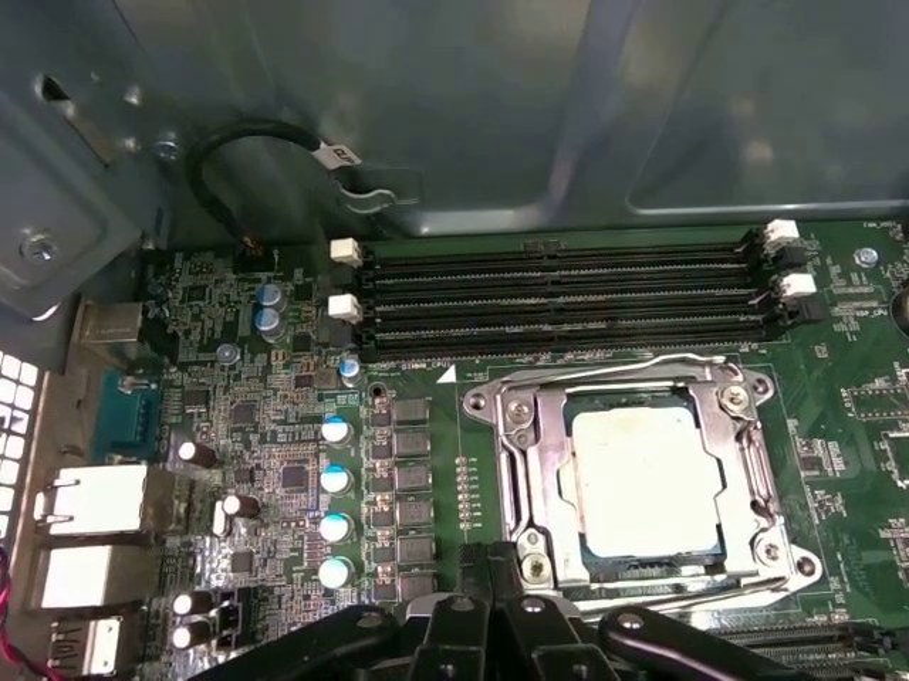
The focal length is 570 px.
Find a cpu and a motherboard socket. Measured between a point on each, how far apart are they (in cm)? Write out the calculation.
Cpu: at (646, 481), depth ≈ 16.9 cm
Motherboard socket: at (519, 475), depth ≈ 17.2 cm
Gap across the image ≈ 3.8 cm
Depth gap = 17.2 - 16.9 = 0.3 cm
Straight-line distance = sqrt(gap across the image^2 + depth gap^2) = sqrt(3.8^2 + 0.3^2) = 3.8 cm
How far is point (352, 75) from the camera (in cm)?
14.1
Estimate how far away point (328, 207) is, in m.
0.188
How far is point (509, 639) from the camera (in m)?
0.099
